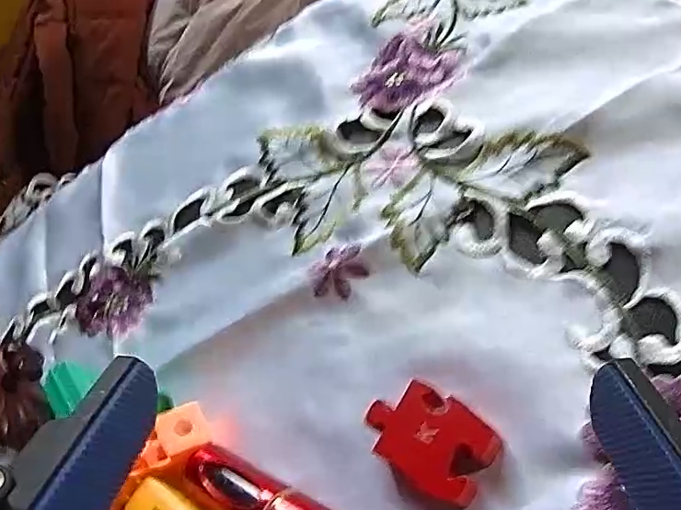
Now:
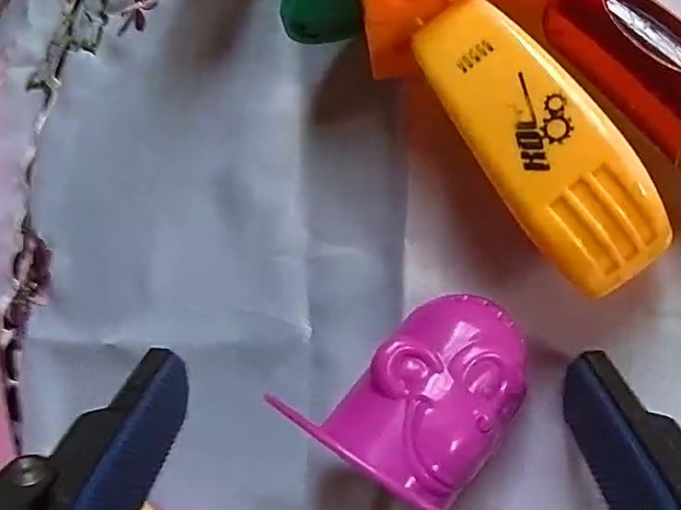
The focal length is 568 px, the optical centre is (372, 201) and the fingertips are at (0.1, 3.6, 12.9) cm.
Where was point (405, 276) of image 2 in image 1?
out of view
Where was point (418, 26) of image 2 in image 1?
[126, 499]
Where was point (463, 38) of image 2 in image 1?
[145, 506]
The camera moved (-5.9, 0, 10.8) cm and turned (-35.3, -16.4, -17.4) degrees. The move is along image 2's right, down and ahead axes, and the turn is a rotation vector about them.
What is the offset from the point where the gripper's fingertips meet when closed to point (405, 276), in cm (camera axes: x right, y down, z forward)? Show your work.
In image 1: out of view, so can't triangulate
Depth ≈ 14.0 cm
Right of the camera = (x − centre x) × depth ÷ focal length = (405 − 372) × 14.0 ÷ 568 = 0.8 cm
Down from the camera = (y − centre y) × depth ÷ focal length = (276 − 201) × 14.0 ÷ 568 = 1.8 cm
From the fingertips = (right, down, depth) − fingertips = (0.8, 1.8, 14.0) − (0.1, 3.6, 12.9) = (0.7, -1.8, 1.1) cm
If I closed now, would that point be between the fingertips? maybe
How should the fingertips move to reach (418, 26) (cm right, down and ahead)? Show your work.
In image 1: (126, 499)
Lens distortion: too large to triangulate
Depth ≈ 12.8 cm
Right of the camera ≈ 1.1 cm
Down from the camera ≈ -4.1 cm
From the fingertips = (right, down, depth) − fingertips = (1.1, -4.1, 12.8) − (0.1, 3.6, 12.9) = (1.0, -7.7, -0.1) cm
If I closed now, would that point be between the fingertips? no
